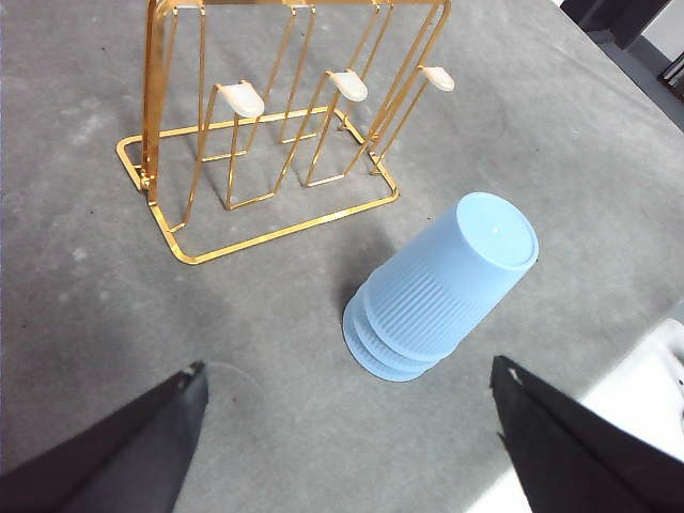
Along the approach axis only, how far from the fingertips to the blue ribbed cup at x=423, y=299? 16.8 cm.
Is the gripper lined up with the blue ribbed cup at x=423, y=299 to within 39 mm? No.
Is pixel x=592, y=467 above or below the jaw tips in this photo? Below.
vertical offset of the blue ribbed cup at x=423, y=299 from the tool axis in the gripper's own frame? 6.0 cm down.
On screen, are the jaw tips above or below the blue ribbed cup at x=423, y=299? Below.
